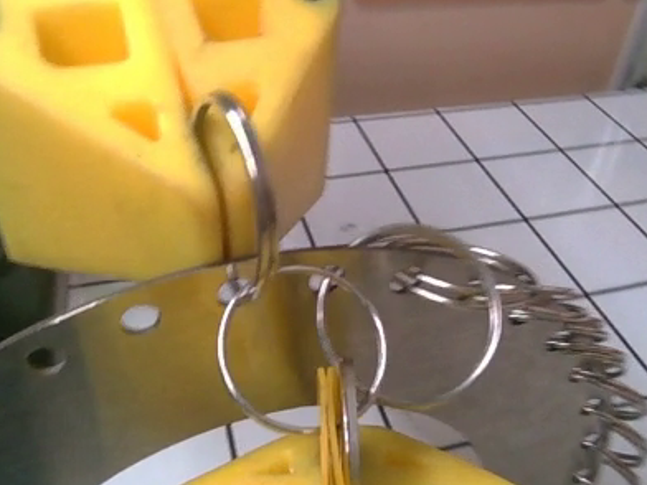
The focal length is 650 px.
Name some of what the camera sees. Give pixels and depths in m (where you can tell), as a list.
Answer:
- key [332,461]: 0.072 m
- small split ring [238,180]
- keyring [259,215]

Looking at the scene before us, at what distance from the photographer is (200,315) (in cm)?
9.1

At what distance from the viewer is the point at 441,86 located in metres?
0.808

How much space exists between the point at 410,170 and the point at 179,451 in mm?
362

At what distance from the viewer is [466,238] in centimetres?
57.3

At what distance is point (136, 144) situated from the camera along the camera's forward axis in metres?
0.071

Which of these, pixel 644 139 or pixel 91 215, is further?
pixel 644 139

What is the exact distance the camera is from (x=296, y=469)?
8.1 cm

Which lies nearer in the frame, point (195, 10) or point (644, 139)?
point (195, 10)

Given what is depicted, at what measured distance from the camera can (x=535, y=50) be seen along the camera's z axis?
2.692 feet

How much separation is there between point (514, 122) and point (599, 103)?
0.433ft

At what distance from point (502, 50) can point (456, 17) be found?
84 mm

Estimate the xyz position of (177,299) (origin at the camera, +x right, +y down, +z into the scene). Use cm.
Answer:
(-1.9, 0.8, 8.7)

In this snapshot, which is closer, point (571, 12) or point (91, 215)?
point (91, 215)

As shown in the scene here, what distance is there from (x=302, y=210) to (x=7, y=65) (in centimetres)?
4.0

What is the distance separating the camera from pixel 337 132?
696 millimetres

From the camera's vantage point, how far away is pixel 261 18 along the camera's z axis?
0.089 metres

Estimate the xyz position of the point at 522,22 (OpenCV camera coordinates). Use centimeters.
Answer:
(24.4, -27.0, 79.2)
